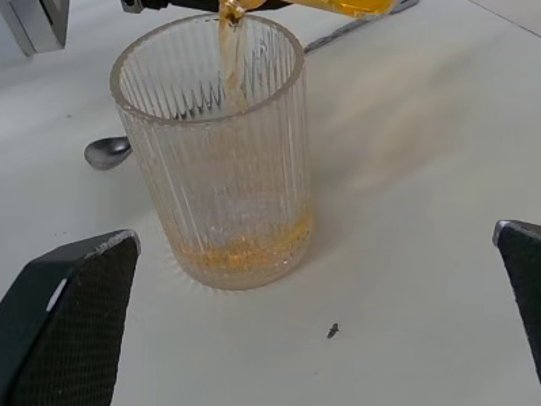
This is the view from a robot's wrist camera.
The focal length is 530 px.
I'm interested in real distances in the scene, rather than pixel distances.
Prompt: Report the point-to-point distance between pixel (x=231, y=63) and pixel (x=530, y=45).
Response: 21.9 cm.

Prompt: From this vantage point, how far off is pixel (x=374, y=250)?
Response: 23.6 cm.

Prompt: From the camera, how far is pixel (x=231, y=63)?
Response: 21.3 cm.

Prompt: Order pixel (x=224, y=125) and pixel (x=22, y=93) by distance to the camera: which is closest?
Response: Pixel (x=224, y=125).

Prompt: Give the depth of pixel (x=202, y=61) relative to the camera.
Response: 21.1 cm.

